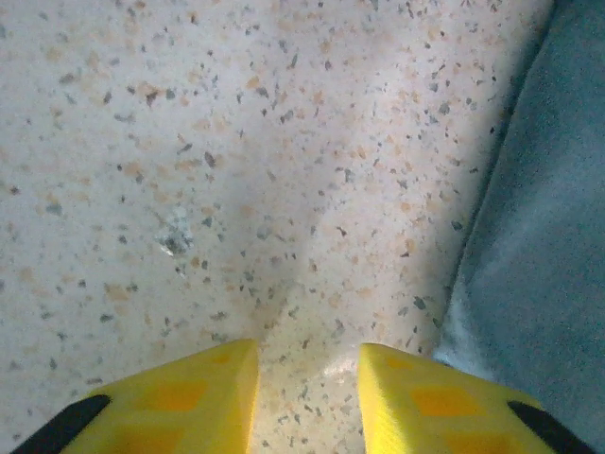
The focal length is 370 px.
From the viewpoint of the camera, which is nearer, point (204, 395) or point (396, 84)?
point (204, 395)

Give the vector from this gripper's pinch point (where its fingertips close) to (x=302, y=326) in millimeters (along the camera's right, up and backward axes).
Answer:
(-1, 7, -6)

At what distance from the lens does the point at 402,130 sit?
10.3 cm

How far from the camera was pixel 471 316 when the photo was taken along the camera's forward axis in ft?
0.351

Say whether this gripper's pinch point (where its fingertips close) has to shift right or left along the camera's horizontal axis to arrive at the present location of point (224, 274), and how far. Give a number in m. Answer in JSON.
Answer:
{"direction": "left", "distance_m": 0.021}

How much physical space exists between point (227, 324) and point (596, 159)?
114 mm

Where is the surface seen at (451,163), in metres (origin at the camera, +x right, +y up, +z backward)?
(0.044, 0.019, -0.109)

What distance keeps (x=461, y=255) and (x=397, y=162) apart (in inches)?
1.44

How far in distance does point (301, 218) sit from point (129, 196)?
0.041 meters

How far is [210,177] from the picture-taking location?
0.088m

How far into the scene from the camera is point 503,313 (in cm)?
10.7

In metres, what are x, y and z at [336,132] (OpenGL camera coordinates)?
(0.009, 0.025, -0.097)

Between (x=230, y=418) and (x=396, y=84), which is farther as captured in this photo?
(x=396, y=84)

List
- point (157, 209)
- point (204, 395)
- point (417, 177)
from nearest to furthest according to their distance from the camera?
1. point (204, 395)
2. point (157, 209)
3. point (417, 177)

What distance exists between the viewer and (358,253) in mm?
103

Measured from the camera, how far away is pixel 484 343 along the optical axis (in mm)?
106

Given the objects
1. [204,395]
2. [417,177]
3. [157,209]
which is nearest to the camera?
[204,395]

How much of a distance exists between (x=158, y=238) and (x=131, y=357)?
2.9 cm

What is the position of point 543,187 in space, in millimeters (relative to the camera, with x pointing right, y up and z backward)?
(71, 12, -108)

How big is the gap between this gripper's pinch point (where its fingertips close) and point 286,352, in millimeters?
8

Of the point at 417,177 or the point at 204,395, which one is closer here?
the point at 204,395

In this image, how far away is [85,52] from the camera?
7.8cm

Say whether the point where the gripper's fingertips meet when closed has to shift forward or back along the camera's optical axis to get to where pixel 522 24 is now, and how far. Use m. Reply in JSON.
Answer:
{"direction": "forward", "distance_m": 0.020}

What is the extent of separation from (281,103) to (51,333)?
0.075 metres

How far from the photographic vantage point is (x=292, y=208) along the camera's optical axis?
9.5 centimetres

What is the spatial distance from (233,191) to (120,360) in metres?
0.048

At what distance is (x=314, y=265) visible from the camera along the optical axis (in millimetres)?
99
